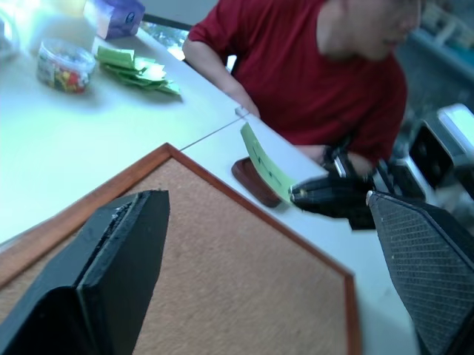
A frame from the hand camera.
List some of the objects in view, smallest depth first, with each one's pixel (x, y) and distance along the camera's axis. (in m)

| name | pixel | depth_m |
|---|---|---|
| cork board | [233, 279] | 0.263 |
| clear plastic container | [64, 66] | 0.345 |
| brown wooden eraser | [244, 170] | 0.422 |

